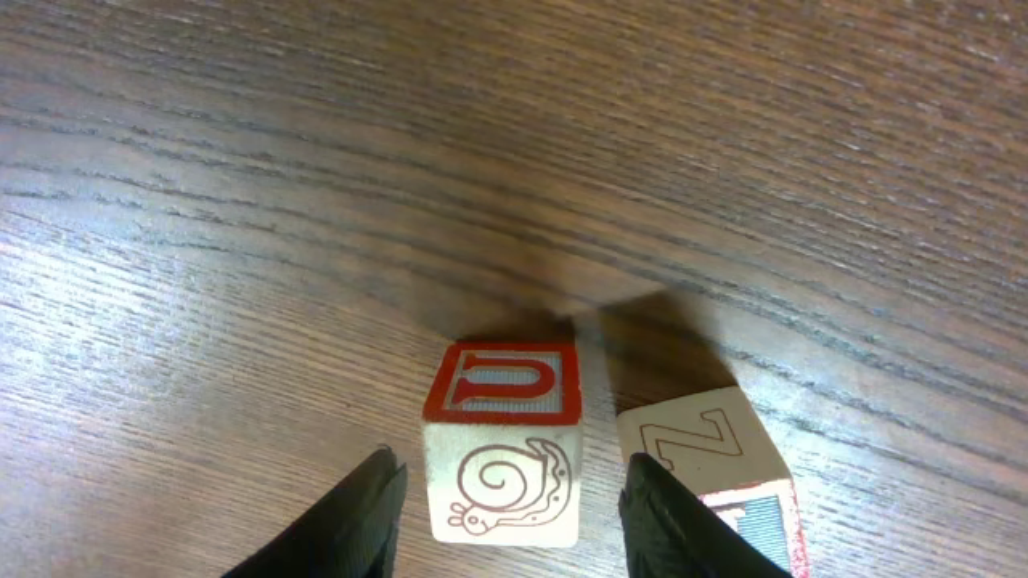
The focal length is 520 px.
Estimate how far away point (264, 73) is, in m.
0.102
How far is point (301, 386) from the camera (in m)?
0.129
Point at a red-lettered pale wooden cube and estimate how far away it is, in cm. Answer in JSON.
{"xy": [501, 418], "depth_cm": 9.3}
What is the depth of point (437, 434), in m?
0.094
